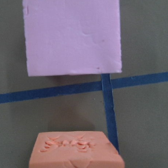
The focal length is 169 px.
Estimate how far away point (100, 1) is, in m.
0.110
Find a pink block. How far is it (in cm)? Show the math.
Location: (72, 33)
Edges: (24, 34), (120, 31)
Size in the image = √((120 - 24)² + (34 - 31)²) = 96 px
Physical size ≈ 6.3 cm
Depth = focal length · physical size / size in the image = 169 · 6.3 / 96 = 11.1 cm
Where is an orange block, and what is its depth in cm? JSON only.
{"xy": [76, 153], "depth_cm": 12.2}
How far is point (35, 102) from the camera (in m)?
0.174
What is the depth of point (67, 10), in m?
0.111
